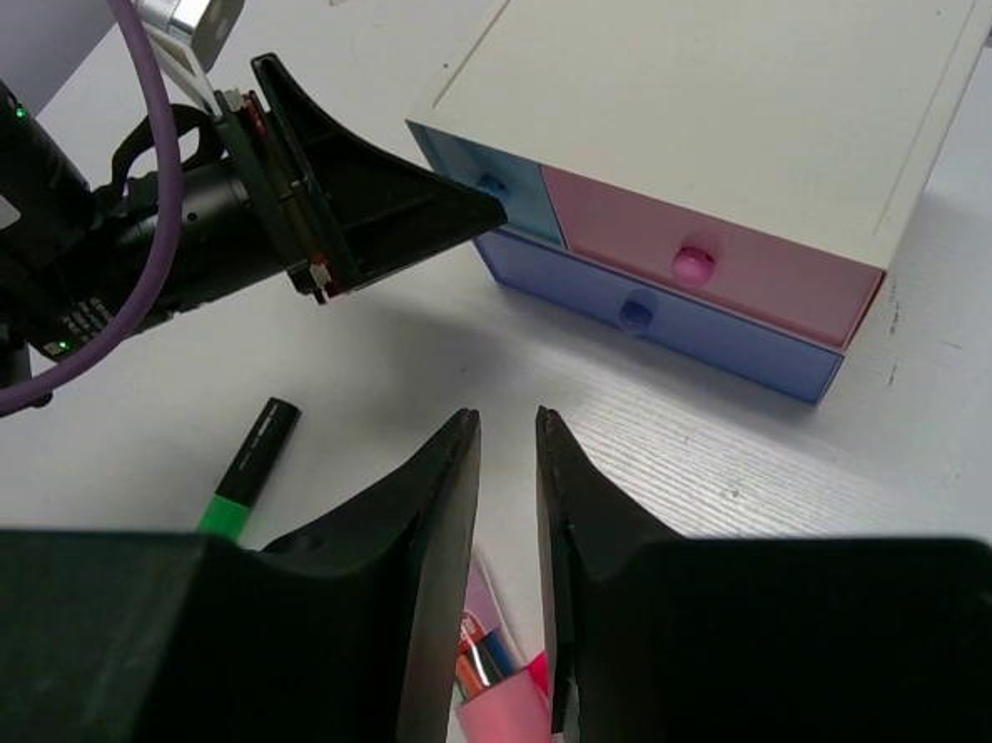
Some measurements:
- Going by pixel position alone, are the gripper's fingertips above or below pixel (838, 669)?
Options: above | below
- above
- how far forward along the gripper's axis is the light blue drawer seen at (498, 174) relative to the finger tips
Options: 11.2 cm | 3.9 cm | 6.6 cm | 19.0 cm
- 19.0 cm
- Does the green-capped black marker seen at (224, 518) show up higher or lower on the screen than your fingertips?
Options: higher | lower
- lower
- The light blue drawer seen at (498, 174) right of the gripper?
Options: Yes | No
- No
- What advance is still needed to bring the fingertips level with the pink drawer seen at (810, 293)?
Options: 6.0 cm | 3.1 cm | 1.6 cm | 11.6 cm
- 11.6 cm
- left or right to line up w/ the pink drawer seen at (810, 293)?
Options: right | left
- right
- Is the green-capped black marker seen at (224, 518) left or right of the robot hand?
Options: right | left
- left
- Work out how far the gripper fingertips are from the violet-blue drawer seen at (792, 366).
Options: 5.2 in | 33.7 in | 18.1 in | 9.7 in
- 9.7 in
